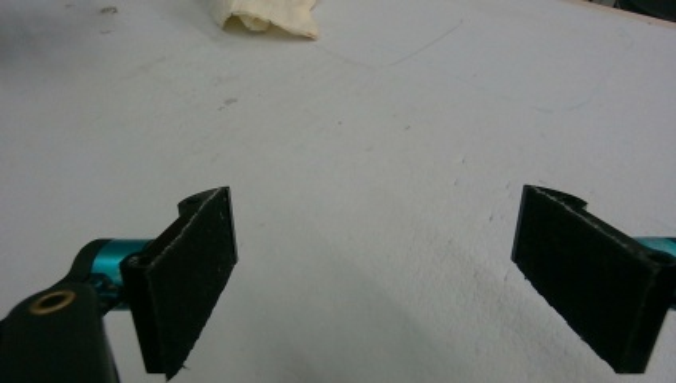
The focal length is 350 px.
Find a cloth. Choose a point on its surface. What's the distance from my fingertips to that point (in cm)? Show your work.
Where the fingertips would meet: at (364, 211), depth ≈ 11.2 cm
Cloth: at (267, 18), depth ≈ 29.8 cm
Forward = object depth - fingertip depth = 29.8 - 11.2 = 18.6 cm
Right of the fingertips ≈ -7.0 cm
Down from the fingertips ≈ -15.6 cm
Straight-line distance = sqrt(forward^2 + right^2 + down^2) = sqrt(18.6^2 + (-7.0)^2 + (-15.6)^2) = 25.3 cm
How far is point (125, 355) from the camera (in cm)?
13.6
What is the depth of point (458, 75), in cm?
26.7
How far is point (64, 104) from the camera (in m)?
0.252
